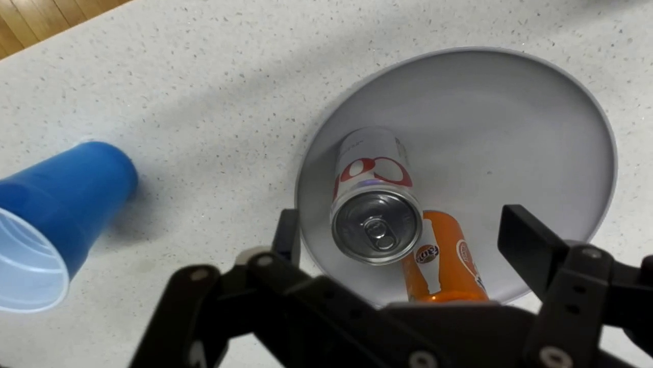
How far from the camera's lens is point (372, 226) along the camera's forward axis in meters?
0.221

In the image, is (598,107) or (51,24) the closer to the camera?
(598,107)

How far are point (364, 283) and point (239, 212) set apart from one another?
0.144 meters

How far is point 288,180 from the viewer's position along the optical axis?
1.087ft

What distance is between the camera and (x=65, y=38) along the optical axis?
278 mm

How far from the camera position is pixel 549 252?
0.122 meters

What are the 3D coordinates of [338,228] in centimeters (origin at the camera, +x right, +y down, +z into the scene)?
(0.5, 2.9, 22.3)

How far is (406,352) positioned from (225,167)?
28.2cm

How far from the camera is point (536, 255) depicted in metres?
0.131

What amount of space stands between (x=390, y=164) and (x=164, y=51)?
0.190 m

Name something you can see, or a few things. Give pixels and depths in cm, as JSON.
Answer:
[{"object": "Coke can", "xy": [377, 224], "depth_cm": 22.0}, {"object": "Fanta can", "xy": [446, 261], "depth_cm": 27.7}]

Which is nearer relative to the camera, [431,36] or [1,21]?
[431,36]

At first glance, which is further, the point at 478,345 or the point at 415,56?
the point at 415,56

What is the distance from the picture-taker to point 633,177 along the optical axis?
12.48 inches

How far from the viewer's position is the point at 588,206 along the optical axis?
322 mm

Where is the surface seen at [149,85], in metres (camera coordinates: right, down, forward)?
(-0.143, -0.074, 0.294)

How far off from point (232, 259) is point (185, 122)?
14.8 centimetres

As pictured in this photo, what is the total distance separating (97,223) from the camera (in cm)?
27.1
